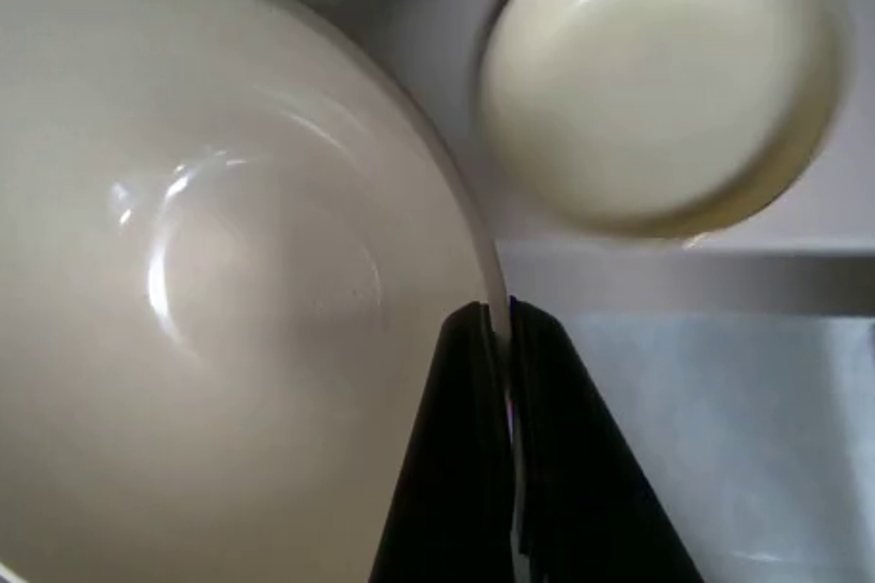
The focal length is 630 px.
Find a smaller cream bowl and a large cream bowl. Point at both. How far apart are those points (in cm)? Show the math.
Smaller cream bowl: pixel (659, 110), depth ≈ 29.3 cm
Large cream bowl: pixel (158, 323), depth ≈ 18.8 cm
Difference in the image plane ≈ 21.1 cm
Depth difference = 29.3 - 18.8 = 10.5 cm
Total distance = √(difference in the image plane² + depth difference²) = √(21.1² + 10.5²) = 23.6 cm
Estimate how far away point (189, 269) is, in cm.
18.5
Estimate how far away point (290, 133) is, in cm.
16.0
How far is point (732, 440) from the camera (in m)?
0.641
